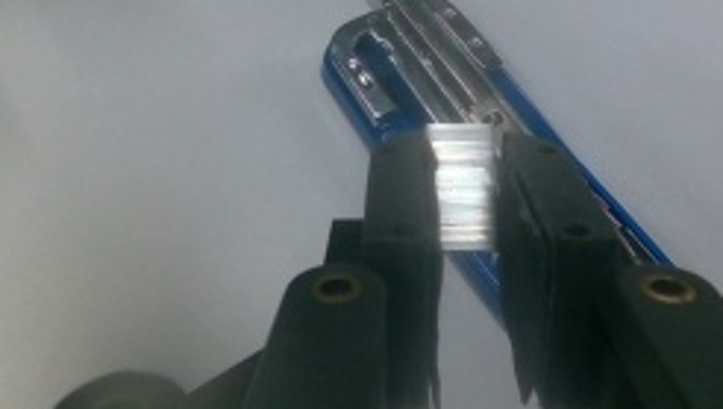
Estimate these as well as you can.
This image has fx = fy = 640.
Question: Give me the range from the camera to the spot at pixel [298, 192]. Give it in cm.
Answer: 22.0 centimeters.

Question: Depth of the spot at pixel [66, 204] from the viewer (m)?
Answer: 0.226 meters.

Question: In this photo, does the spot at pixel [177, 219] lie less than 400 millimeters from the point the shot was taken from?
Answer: Yes.

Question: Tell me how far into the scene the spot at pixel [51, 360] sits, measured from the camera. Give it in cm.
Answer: 19.8 centimeters.

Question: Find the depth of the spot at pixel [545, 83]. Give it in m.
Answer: 0.236 meters.

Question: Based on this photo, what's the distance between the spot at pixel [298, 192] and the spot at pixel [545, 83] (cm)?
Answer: 10.1 centimeters.

